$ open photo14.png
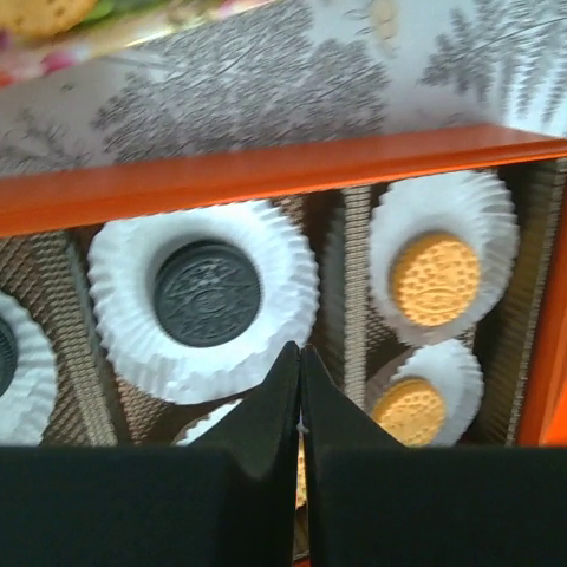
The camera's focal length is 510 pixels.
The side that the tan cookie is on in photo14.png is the right.
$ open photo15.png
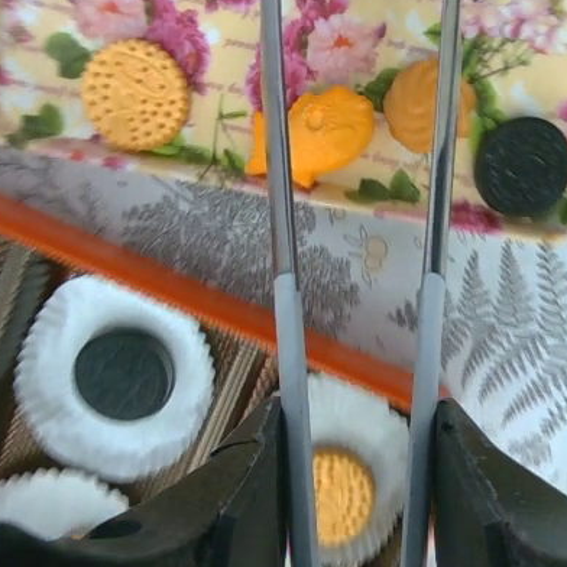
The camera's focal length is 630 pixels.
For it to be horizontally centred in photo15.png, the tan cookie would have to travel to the right.
